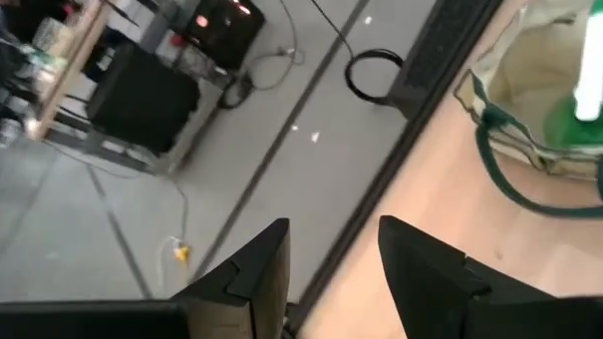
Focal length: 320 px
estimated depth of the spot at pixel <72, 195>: 3.52m
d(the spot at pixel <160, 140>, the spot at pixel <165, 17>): 0.82m
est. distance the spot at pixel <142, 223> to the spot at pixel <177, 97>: 1.06m
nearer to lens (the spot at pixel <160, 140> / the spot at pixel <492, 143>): The spot at pixel <492, 143>
